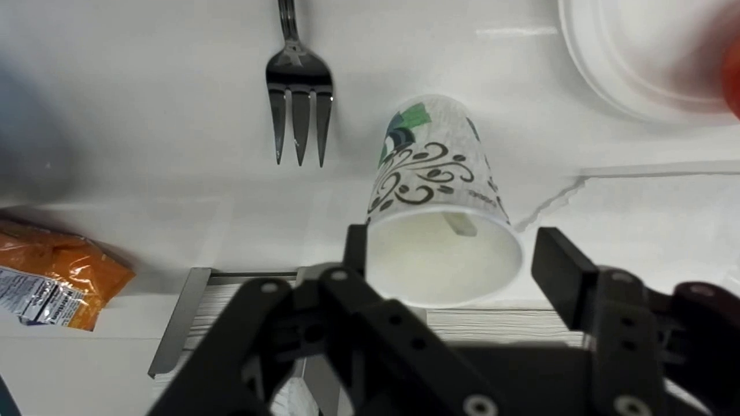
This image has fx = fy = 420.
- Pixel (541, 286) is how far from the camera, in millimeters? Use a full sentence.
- Pixel (541, 286) lies at roughly 159 millimeters from the camera.
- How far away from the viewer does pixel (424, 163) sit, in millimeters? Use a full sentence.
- Pixel (424, 163) lies at roughly 214 millimeters from the camera.
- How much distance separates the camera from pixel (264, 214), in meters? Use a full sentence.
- Along the camera's viewing axis, pixel (264, 214) is 0.376 meters out.
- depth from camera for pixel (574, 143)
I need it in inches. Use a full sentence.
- Looking through the camera, pixel (574, 143) is about 11.9 inches away.
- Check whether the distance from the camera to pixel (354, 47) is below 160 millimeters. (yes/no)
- no
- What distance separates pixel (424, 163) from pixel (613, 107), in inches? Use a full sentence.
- A string stretched from pixel (424, 163) to pixel (613, 107) would measure 6.0 inches.
